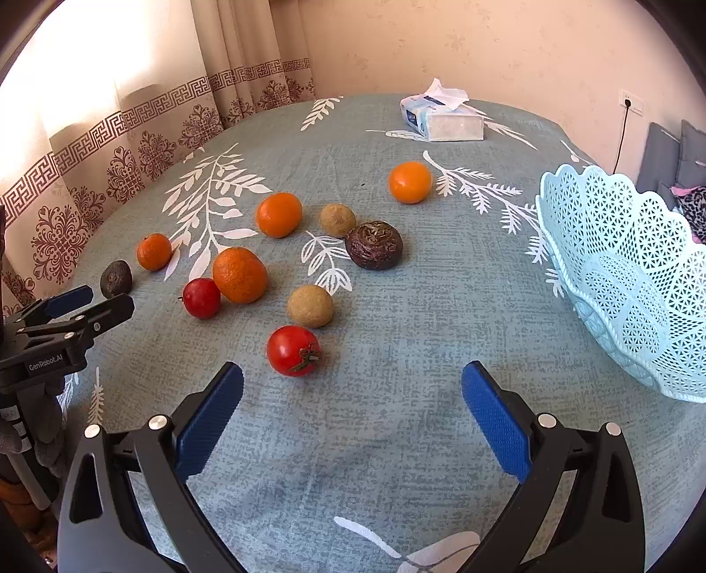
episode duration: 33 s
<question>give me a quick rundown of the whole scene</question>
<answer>Assorted fruit and vegetables are scattered over a table with a leaf-patterned cloth. Two robot grippers are in view, one at the bottom and one at the left edge. Patterned curtains hang behind on the left.</answer>
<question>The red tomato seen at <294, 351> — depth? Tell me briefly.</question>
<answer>Depth: 12.5 cm.</answer>
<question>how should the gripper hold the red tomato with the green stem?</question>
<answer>gently, with light even pressure</answer>
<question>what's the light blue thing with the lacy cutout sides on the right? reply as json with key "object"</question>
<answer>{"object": "basket"}</answer>
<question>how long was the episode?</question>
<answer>The episode lasted 33 s.</answer>
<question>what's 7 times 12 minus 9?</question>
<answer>75</answer>
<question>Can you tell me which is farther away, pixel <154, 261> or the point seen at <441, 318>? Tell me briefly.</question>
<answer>Pixel <154, 261>, it's more distant.</answer>
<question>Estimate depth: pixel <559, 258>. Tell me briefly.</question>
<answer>Approximately 10.3 cm.</answer>
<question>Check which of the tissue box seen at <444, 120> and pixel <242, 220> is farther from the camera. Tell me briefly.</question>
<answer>The tissue box seen at <444, 120> is further.</answer>
